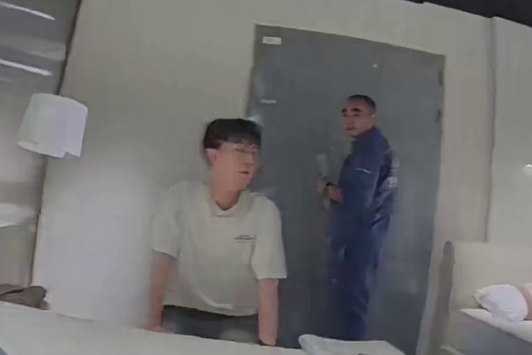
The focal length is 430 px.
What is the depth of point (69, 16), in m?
2.842
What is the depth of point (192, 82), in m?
2.898
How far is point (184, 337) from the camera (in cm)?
127.5
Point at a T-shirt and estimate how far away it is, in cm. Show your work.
Pixel: (229, 250)
Endpoints: (152, 238), (285, 261)
Span in the image = sqrt((285 - 152)^2 + (261 - 238)^2) = 135 px
Actual span: about 47.2 cm
Depth = focal length * actual span / span in the image = 430 * 47.2 / 135 = 150.3 cm
